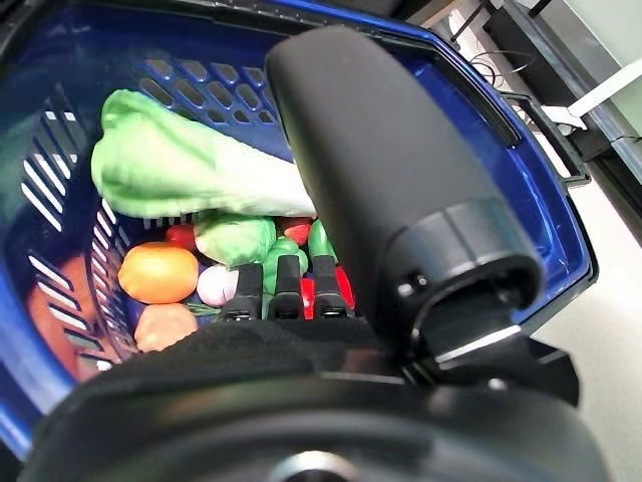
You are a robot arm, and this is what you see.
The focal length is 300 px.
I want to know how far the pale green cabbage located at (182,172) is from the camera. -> Around 26.5 cm.
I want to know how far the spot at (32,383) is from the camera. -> Around 11.6 cm.
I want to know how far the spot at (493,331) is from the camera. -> Around 5.3 cm.
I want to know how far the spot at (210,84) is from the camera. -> Around 29.2 cm.
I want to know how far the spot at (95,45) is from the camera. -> Around 22.0 cm.
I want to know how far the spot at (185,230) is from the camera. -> Around 41.9 cm.
